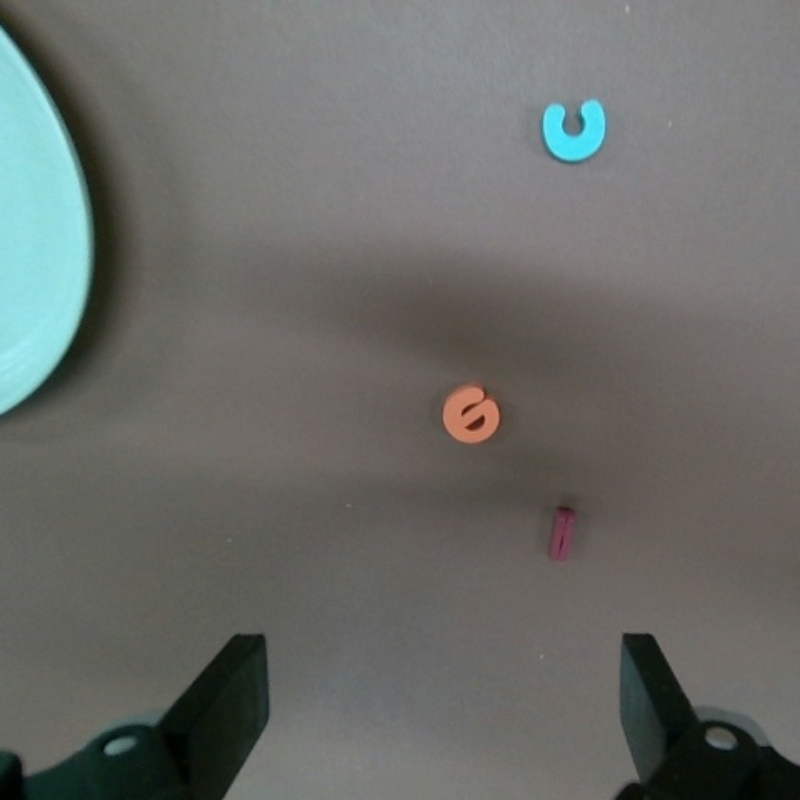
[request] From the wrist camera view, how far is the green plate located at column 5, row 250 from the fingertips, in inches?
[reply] about 9.8 in
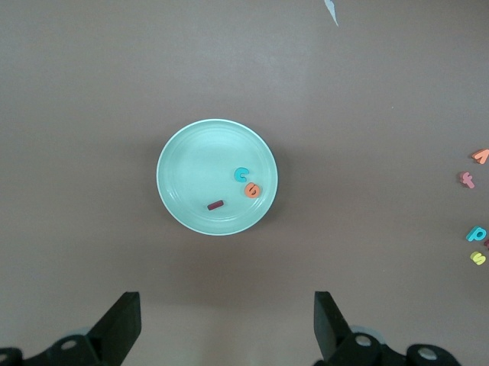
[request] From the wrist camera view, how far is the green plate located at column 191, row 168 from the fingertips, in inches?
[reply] about 14.1 in
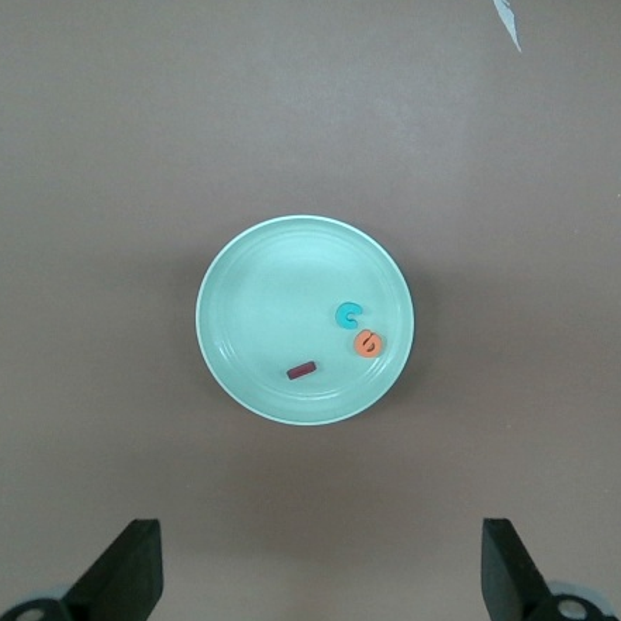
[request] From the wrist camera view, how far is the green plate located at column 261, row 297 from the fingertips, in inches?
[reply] about 14.4 in
